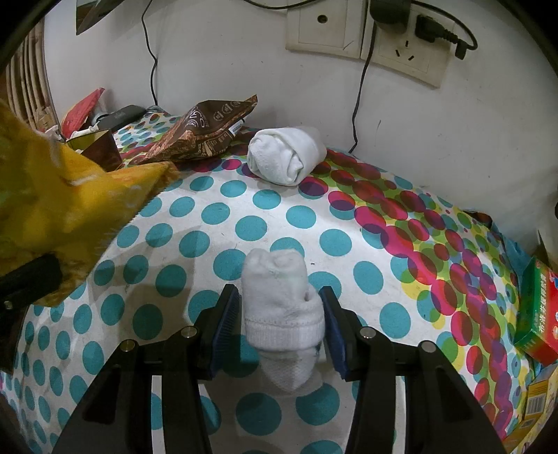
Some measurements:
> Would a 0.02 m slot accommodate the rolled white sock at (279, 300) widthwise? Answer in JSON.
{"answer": false}
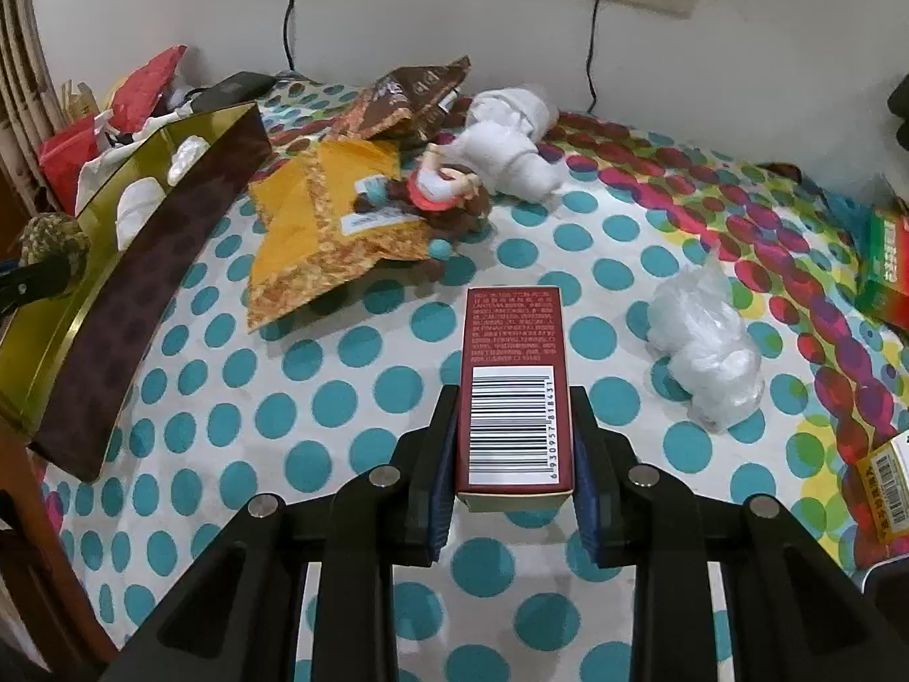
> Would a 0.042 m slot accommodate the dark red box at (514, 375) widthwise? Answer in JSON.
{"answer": true}
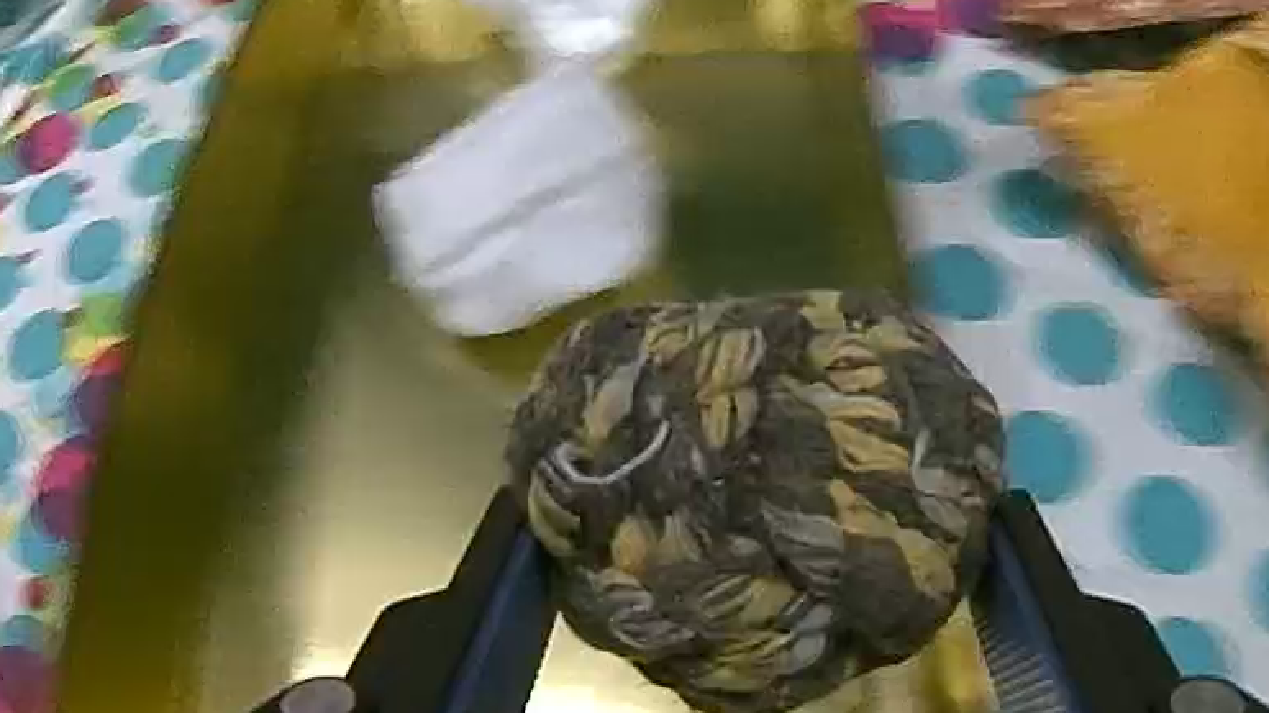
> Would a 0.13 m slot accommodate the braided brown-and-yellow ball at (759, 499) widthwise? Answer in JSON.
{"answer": true}
